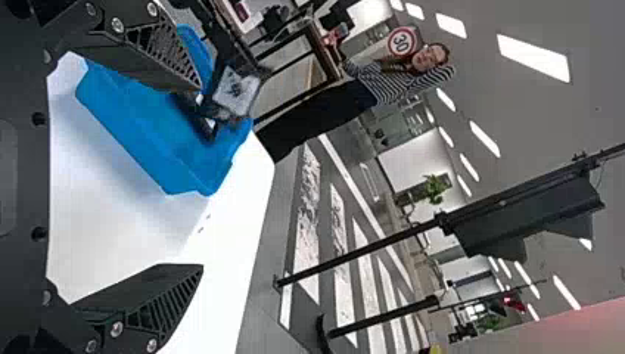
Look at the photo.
distant one of the surface at (x=80, y=71), the surface at (x=269, y=323) ... surface at (x=269, y=323)
distant one of the surface at (x=575, y=319), the surface at (x=410, y=183) ... surface at (x=410, y=183)
distant one of the surface at (x=313, y=310), the surface at (x=70, y=177) ... surface at (x=313, y=310)
the surface at (x=367, y=21) z-depth (feet) ... 22
d(the surface at (x=313, y=310), the surface at (x=367, y=21)) (feet) ... 20
